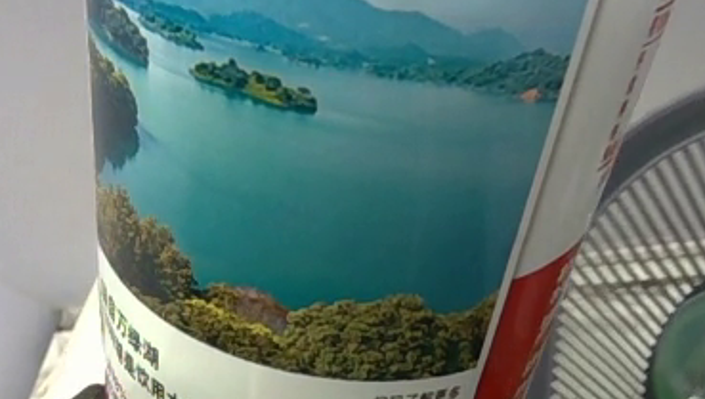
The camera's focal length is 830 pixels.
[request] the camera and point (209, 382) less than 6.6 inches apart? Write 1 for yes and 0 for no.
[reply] 1
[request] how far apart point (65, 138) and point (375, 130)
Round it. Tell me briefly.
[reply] Estimated: 26 inches.
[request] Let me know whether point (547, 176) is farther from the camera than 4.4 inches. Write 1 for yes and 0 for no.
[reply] 0
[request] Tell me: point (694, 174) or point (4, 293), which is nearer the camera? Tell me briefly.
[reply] Point (694, 174) is closer to the camera.
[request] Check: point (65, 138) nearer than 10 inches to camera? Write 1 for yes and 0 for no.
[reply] 0
